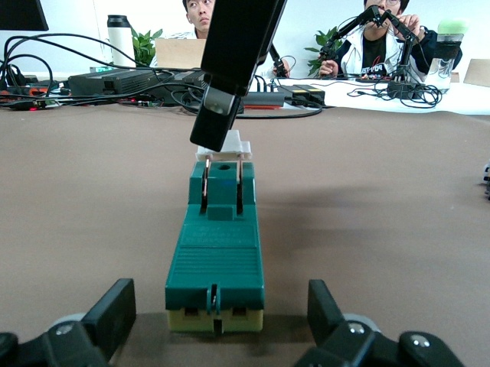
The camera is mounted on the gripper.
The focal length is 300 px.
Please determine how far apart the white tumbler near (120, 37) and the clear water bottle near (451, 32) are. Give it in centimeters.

99.8 centimetres

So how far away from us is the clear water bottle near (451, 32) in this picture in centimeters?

86.6 centimetres

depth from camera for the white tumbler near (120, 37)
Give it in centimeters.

91.9 centimetres

